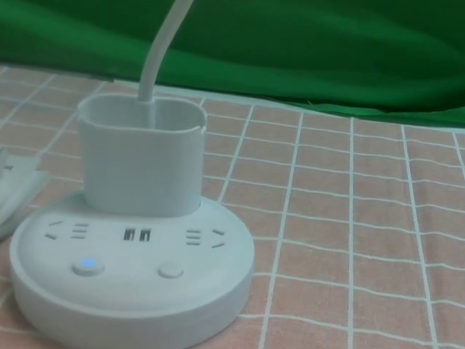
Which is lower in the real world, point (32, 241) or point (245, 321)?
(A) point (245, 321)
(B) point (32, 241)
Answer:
(A) point (245, 321)
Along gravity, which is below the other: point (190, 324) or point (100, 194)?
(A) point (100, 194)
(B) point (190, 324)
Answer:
(B) point (190, 324)
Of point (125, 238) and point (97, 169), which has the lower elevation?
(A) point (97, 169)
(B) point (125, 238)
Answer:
(B) point (125, 238)
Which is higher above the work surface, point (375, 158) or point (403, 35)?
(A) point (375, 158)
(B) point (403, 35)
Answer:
(B) point (403, 35)
